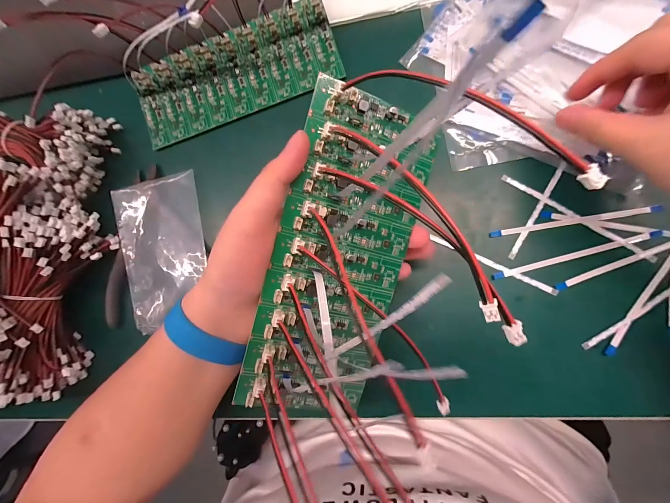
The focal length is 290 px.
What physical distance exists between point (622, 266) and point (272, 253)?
251 millimetres

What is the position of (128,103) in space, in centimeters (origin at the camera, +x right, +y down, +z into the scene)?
(-22.2, -15.9, 30.6)

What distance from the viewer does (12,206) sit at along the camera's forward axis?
227 mm

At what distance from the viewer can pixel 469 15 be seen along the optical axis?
0.789ft

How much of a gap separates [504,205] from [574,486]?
0.28 m

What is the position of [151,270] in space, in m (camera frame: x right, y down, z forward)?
(-0.165, 0.018, 0.258)

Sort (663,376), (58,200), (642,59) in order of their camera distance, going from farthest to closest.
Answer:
1. (58,200)
2. (663,376)
3. (642,59)

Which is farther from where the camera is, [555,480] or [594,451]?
[594,451]

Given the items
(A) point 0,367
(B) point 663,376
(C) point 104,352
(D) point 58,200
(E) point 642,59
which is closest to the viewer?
(E) point 642,59

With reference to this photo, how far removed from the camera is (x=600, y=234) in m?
0.21

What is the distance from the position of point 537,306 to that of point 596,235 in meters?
0.07

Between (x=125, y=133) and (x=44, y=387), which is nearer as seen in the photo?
(x=44, y=387)

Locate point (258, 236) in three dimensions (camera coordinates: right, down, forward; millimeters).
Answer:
(-40, -8, 150)

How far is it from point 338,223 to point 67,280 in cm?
24.8

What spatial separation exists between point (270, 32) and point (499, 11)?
196 millimetres

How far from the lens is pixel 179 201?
0.849 feet

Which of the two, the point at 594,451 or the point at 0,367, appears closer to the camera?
the point at 0,367

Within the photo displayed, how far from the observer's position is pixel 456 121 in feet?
0.77

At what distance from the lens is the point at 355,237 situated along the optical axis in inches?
6.97

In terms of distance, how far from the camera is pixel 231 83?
266 mm

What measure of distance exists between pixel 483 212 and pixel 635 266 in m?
0.11

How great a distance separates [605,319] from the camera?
20.7 cm

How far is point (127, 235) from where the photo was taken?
0.26 m
